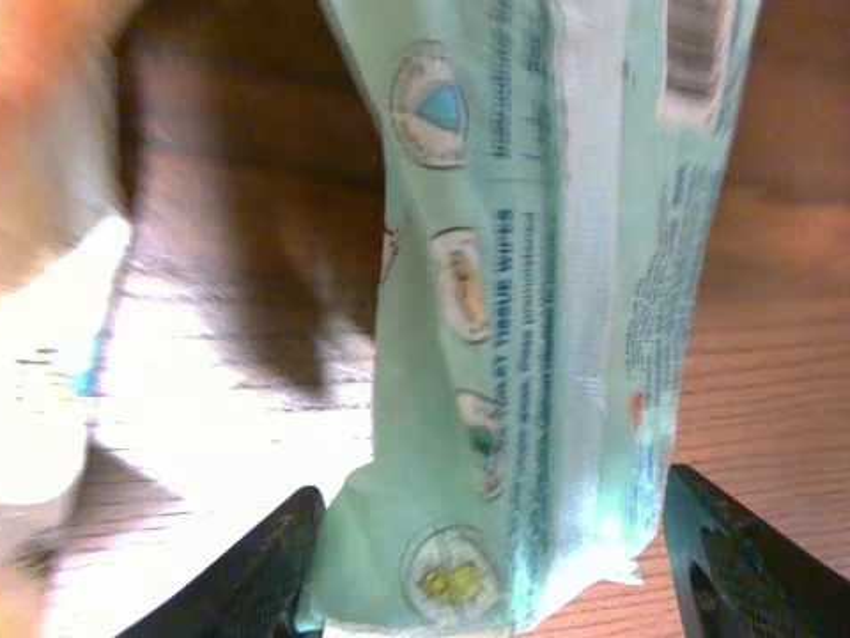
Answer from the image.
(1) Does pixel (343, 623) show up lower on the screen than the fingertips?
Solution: yes
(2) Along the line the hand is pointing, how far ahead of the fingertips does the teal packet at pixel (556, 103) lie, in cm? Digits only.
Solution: 1.8
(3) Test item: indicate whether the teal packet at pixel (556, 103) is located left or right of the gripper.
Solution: right
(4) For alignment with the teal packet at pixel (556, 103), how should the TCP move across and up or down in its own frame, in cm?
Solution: 1.2 right, 6.4 up
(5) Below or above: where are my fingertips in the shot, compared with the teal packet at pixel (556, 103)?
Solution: below
